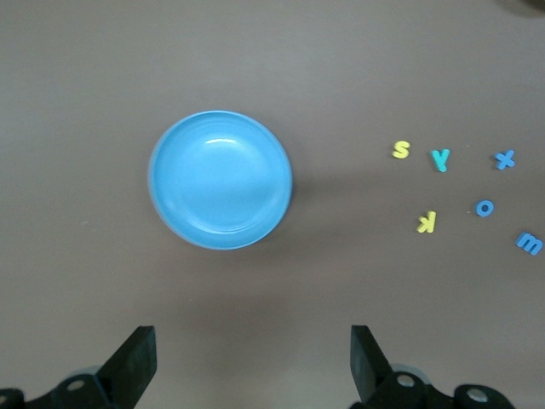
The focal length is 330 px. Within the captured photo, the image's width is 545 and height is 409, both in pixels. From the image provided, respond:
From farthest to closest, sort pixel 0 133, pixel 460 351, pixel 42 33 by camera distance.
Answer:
pixel 460 351 > pixel 0 133 > pixel 42 33

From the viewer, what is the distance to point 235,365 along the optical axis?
56.9 cm

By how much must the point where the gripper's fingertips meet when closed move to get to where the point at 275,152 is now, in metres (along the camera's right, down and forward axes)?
(0.011, -0.139, 0.296)

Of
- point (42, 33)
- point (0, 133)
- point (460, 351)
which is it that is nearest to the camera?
point (42, 33)

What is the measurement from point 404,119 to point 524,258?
0.30 m

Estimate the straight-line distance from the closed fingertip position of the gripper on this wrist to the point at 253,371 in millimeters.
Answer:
466

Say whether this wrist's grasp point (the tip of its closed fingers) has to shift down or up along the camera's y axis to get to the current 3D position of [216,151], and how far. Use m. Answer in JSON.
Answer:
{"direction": "up", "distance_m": 0.144}

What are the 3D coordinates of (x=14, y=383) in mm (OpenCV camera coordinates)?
(-457, 307, 577)

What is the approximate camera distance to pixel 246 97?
0.46 m

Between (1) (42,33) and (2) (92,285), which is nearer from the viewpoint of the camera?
(1) (42,33)

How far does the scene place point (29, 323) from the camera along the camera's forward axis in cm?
54.9

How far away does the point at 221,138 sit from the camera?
46.7cm

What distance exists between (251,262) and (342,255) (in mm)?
143

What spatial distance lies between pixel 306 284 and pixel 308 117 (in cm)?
25.8

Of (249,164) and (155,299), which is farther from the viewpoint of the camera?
(155,299)

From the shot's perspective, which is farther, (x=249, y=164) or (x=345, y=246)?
(x=345, y=246)

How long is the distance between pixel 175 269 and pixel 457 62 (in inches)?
20.09

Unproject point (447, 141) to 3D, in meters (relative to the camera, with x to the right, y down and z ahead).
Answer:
(0.249, -0.096, 0.474)

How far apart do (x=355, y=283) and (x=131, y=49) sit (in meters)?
0.47

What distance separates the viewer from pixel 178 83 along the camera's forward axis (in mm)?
454

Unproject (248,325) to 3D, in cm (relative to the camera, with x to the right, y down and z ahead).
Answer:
(-4.5, 19.6, 54.9)

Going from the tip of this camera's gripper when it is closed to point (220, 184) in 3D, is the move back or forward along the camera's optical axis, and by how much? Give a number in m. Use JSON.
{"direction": "forward", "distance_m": 0.319}

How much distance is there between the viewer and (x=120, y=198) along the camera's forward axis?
1.626 feet

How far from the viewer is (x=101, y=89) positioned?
45.7 centimetres

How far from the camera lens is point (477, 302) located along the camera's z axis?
0.54 meters

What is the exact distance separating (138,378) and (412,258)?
1.553ft

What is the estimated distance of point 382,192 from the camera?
49.2 cm
